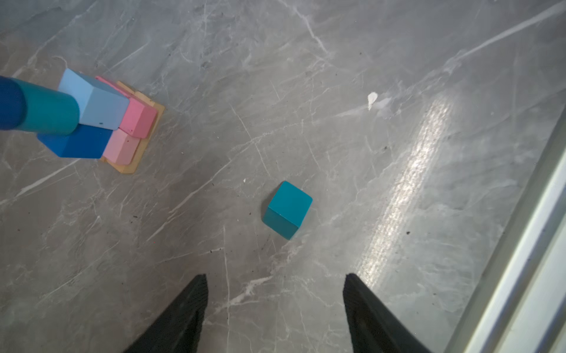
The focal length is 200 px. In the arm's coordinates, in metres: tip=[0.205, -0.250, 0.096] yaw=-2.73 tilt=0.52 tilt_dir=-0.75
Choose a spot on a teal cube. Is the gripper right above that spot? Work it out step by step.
Teal cube: pixel (289, 205)
Where the gripper would land: (295, 234)
Error right in the image ≈ -0.004 m
Error up in the image ≈ 0.027 m
Image right, in the arm's axes = (cos(yaw), sin(yaw)) = (cos(-2.73), sin(-2.73)) = (-0.916, -0.400)
Image up, in the arm's axes = (-sin(yaw), cos(yaw)) = (0.400, -0.916)
Move = error right × image right + error up × image up = -0.004 × (-0.916, -0.400) + 0.027 × (0.400, -0.916) = (0.014, -0.023) m
Target = tip + move = (0.205, -0.250) + (0.014, -0.023) = (0.219, -0.273) m
Distance to move = √(0.014² + (-0.023)²) = 0.027 m
Lined up (within 0.02 m)? 0.027 ≥ 0.02, so no
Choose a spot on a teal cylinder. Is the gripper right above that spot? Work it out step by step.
Teal cylinder: pixel (52, 114)
Where the gripper would land: (295, 234)
Error right in the image ≈ -0.153 m
Error up in the image ≈ 0.090 m
Image right, in the arm's axes = (cos(yaw), sin(yaw)) = (cos(-2.73), sin(-2.73)) = (-0.916, -0.400)
Image up, in the arm's axes = (-sin(yaw), cos(yaw)) = (0.400, -0.916)
Move = error right × image right + error up × image up = -0.153 × (-0.916, -0.400) + 0.090 × (0.400, -0.916) = (0.176, -0.021) m
Target = tip + move = (0.205, -0.250) + (0.176, -0.021) = (0.381, -0.271) m
Distance to move = √(0.176² + (-0.021)²) = 0.177 m
Lined up (within 0.02 m)? 0.177 ≥ 0.02, so no
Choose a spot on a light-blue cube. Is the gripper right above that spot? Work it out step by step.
Light-blue cube: pixel (103, 104)
Where the gripper would land: (295, 234)
Error right in the image ≈ -0.145 m
Error up in the image ≈ 0.104 m
Image right, in the arm's axes = (cos(yaw), sin(yaw)) = (cos(-2.73), sin(-2.73)) = (-0.916, -0.400)
Image up, in the arm's axes = (-sin(yaw), cos(yaw)) = (0.400, -0.916)
Move = error right × image right + error up × image up = -0.145 × (-0.916, -0.400) + 0.104 × (0.400, -0.916) = (0.174, -0.037) m
Target = tip + move = (0.205, -0.250) + (0.174, -0.037) = (0.379, -0.287) m
Distance to move = √(0.174² + (-0.037)²) = 0.178 m
Lined up (within 0.02 m)? 0.178 ≥ 0.02, so no
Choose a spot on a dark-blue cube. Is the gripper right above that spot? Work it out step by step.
Dark-blue cube: pixel (85, 143)
Where the gripper would land: (295, 234)
Error right in the image ≈ -0.167 m
Error up in the image ≈ 0.075 m
Image right, in the arm's axes = (cos(yaw), sin(yaw)) = (cos(-2.73), sin(-2.73)) = (-0.916, -0.400)
Image up, in the arm's axes = (-sin(yaw), cos(yaw)) = (0.400, -0.916)
Move = error right × image right + error up × image up = -0.167 × (-0.916, -0.400) + 0.075 × (0.400, -0.916) = (0.183, -0.002) m
Target = tip + move = (0.205, -0.250) + (0.183, -0.002) = (0.388, -0.252) m
Distance to move = √(0.183² + (-0.002)²) = 0.183 m
Lined up (within 0.02 m)? 0.183 ≥ 0.02, so no
